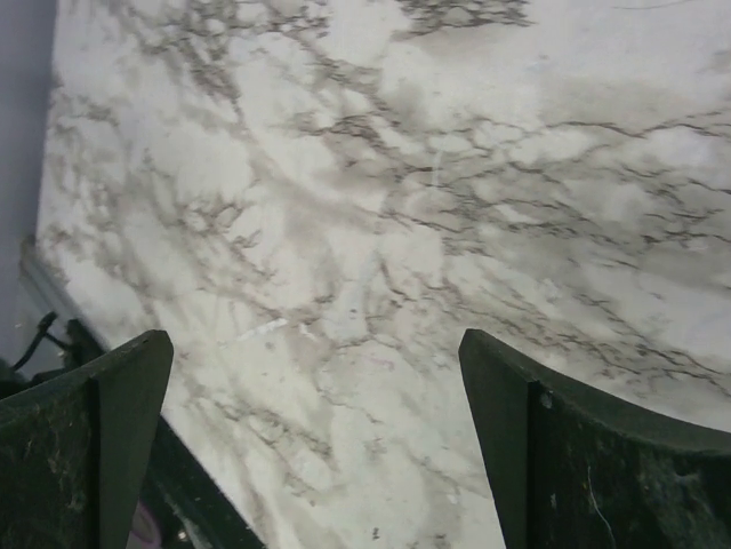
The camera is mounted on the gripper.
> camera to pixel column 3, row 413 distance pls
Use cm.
8.2 centimeters
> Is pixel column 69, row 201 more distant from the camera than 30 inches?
No
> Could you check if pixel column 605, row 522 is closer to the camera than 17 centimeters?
Yes
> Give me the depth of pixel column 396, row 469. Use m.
0.284 meters
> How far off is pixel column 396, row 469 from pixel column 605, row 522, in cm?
22.4 centimeters
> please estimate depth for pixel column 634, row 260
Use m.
0.202 meters
